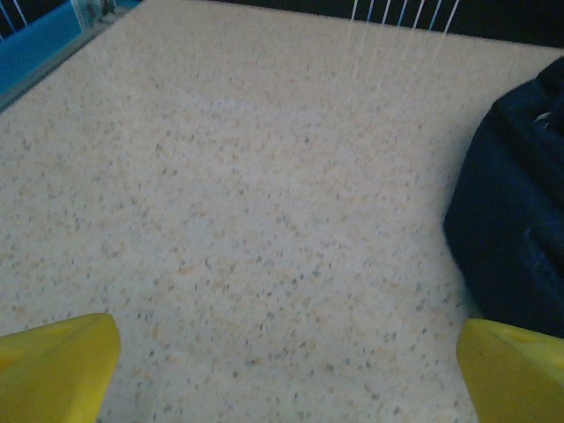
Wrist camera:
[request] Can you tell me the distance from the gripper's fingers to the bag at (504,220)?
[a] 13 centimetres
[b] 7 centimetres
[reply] [a]
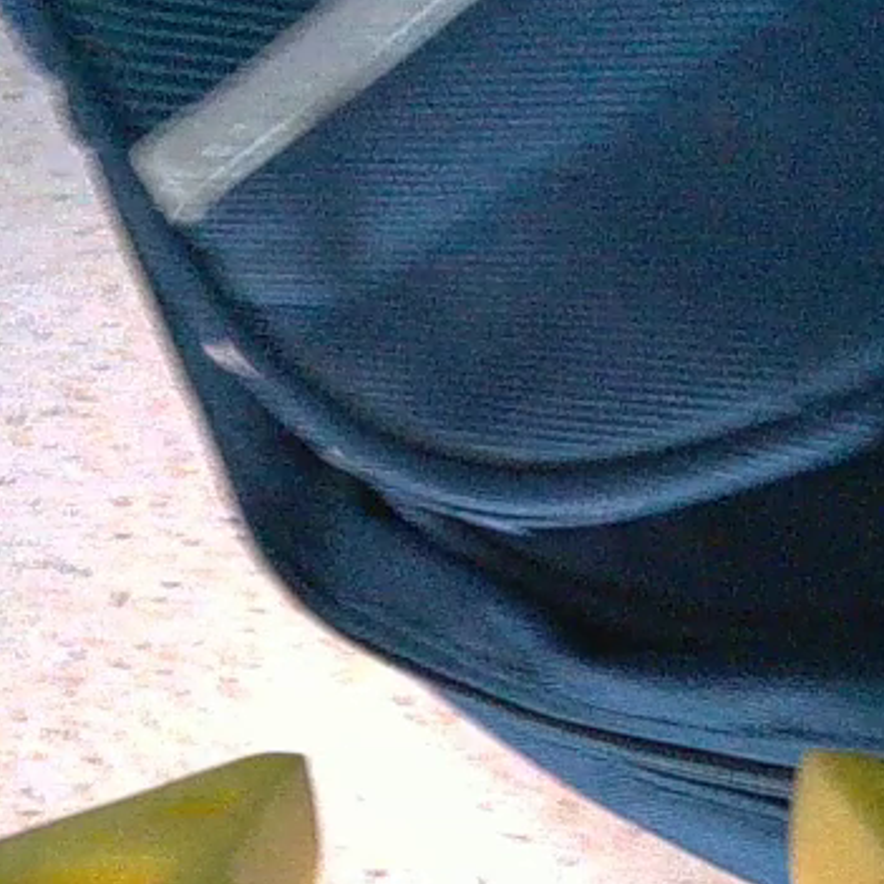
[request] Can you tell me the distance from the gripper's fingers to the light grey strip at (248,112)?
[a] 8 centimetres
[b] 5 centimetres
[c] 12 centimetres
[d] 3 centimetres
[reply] [a]
